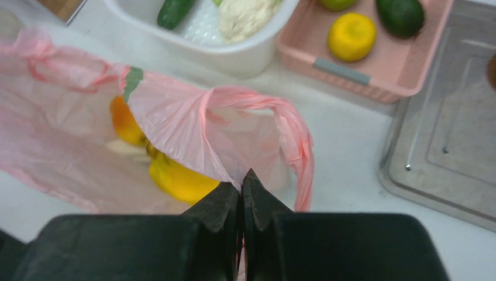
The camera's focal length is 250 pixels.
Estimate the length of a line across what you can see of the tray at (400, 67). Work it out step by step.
Actual size ~ 21.0 cm
Edges: (280, 51), (434, 51)
Size in the image = 434 - 280 = 154 px
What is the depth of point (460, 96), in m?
0.41
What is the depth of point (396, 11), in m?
0.40
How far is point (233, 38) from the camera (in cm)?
41.9
